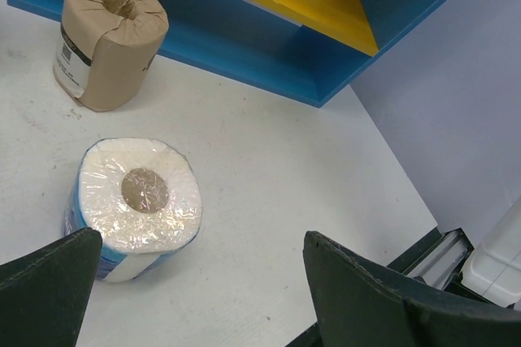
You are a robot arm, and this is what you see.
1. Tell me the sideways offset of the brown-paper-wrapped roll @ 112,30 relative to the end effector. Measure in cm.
left by 9.4 centimetres
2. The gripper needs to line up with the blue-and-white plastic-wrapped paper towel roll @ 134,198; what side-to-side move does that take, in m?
left by 0.057 metres
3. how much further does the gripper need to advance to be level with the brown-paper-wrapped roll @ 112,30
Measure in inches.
approximately 10.0 inches
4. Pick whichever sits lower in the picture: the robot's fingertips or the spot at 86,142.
the robot's fingertips
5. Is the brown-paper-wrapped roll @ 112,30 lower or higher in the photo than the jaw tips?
higher
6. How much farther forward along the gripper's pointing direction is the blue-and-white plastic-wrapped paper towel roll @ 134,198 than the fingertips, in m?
approximately 0.090 metres
